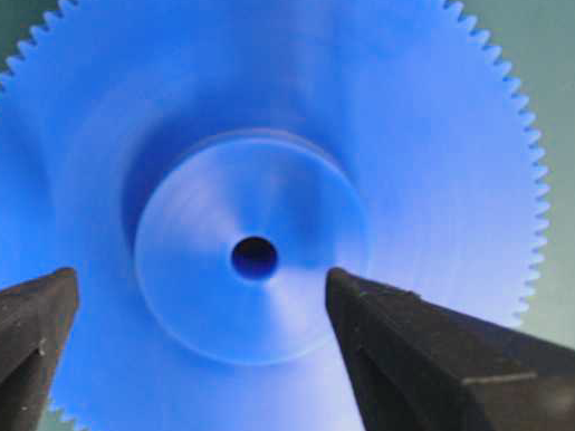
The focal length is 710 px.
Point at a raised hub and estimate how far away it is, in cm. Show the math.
Position in the image: (252, 248)
Endpoints: (200, 353), (298, 139)
Apparent size = sqrt((298 - 200)**2 + (353 - 139)**2) = 235 px
Real size ~ 6.3 cm
Depth = focal length * real size / apparent size = 710 * 6.3 / 235 = 19.0 cm
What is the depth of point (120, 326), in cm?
20.0
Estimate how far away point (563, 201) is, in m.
0.203
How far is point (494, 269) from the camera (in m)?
0.194
